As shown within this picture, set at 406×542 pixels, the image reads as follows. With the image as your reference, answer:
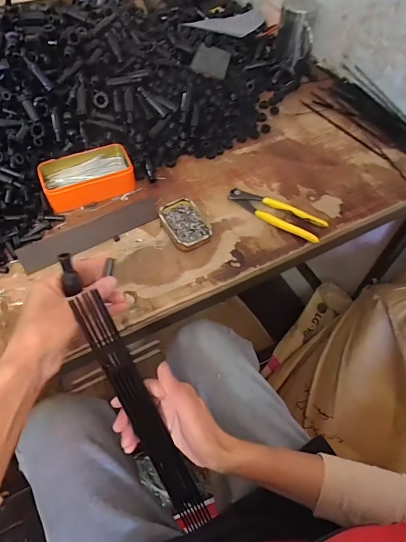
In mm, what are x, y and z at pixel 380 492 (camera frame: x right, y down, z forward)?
(195, 243, 405)

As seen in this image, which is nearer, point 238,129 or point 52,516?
point 52,516

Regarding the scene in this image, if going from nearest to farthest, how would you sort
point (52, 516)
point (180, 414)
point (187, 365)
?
point (180, 414) → point (52, 516) → point (187, 365)

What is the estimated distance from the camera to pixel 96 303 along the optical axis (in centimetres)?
37.2

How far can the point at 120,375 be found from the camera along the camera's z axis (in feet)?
1.315

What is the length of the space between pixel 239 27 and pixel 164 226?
0.600m

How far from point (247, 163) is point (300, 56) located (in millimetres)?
325

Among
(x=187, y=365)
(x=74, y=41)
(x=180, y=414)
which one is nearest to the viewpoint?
(x=180, y=414)

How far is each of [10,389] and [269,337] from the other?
1015 mm

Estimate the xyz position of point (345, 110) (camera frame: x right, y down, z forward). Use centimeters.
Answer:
(27.7, -31.2, 71.7)

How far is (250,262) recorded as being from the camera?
55.2cm

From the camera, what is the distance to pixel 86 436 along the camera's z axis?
492 millimetres

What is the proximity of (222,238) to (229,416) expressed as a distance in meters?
0.262

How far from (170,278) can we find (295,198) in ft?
0.834

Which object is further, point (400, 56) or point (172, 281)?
point (400, 56)

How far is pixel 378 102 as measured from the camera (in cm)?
72.4

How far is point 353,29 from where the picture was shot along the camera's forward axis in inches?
28.47

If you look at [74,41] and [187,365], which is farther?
[74,41]

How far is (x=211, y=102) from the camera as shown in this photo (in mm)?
702

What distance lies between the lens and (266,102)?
742 mm

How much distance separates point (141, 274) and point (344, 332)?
529 mm

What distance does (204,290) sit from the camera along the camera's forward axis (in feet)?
1.729

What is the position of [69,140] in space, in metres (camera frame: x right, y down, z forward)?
(-0.220, -0.214, 0.606)
